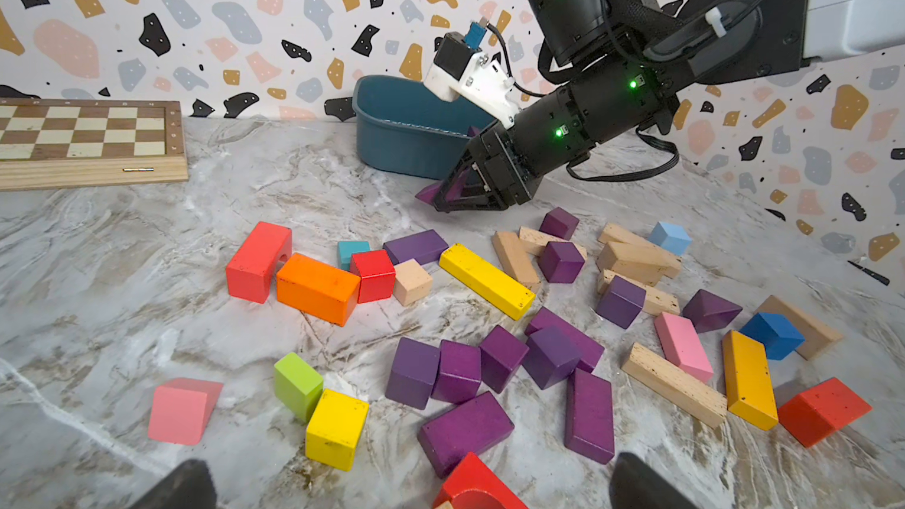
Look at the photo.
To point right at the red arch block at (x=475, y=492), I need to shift 1.3 in to the right and 4.6 in down.
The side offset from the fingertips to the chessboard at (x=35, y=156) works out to 12.7 in to the left.
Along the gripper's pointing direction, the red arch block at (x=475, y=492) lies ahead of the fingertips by 2.9 in.
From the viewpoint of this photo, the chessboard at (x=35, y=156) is 13.3 in away.
